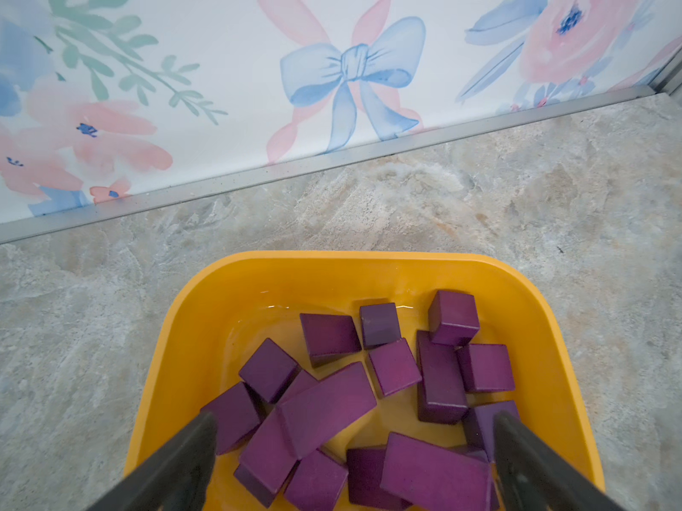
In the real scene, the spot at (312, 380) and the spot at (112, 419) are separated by 14.8 centimeters, point to point.
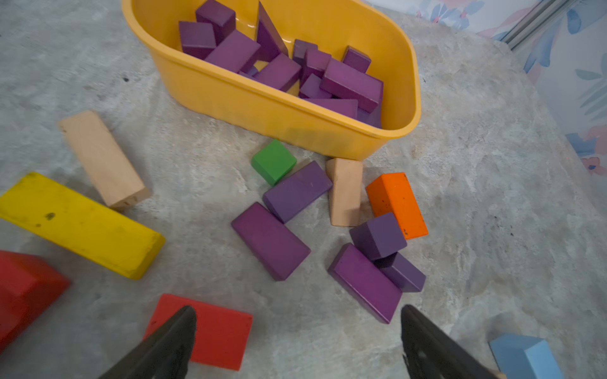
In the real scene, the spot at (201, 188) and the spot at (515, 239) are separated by 36.1 centimeters, point to point.
